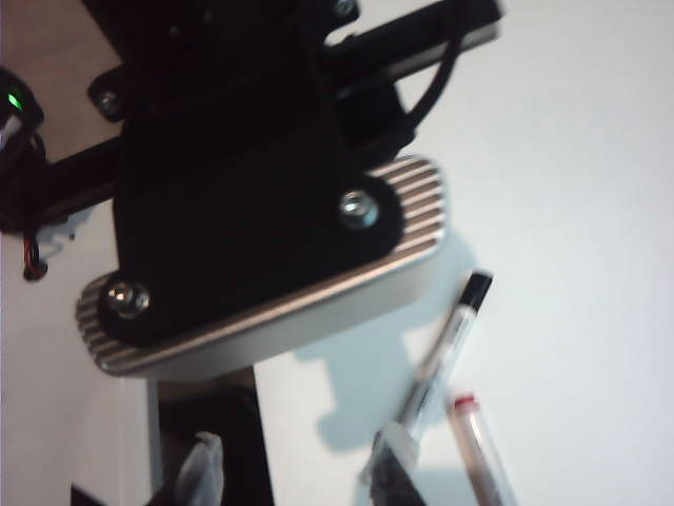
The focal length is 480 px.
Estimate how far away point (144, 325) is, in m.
0.087
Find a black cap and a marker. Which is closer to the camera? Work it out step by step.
Black cap: pixel (478, 285), depth: about 33.7 cm
Marker: pixel (486, 469), depth: about 28.6 cm
Compare the depths: 28.6 < 33.7
Closer to the camera: marker
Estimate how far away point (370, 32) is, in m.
0.151
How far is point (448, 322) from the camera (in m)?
0.337
